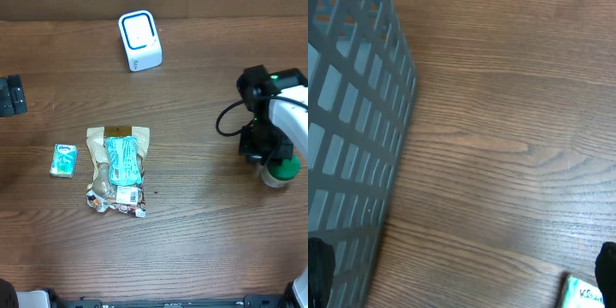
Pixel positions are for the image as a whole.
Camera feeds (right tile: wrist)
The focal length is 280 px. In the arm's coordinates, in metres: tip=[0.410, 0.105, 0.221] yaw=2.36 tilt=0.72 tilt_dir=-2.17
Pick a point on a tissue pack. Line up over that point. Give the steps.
Tissue pack: at (580, 293)
Going straight down, the gripper lands at: (491, 236)
Offset right in the image ~ 0.085 m
Offset up in the image ~ -0.051 m
Image right, in the arm's axes = (cos(yaw), sin(yaw)) = (cos(2.36), sin(2.36)) = (-0.710, 0.704)
Image up, in the arm's axes = (-sin(yaw), cos(yaw)) = (-0.704, -0.710)
Move = offset right * image right + offset up * image up = 0.085 * (-0.710, 0.704) + (-0.051) * (-0.704, -0.710) = (-0.024, 0.096) m
Goal = tip + move = (0.410, 0.105) + (-0.024, 0.096) = (0.386, 0.201) m
Length of the move = sqrt((-0.024)**2 + 0.096**2) = 0.099 m
Lined up to begin with (within 0.02 m)? 0.099 >= 0.02, so no
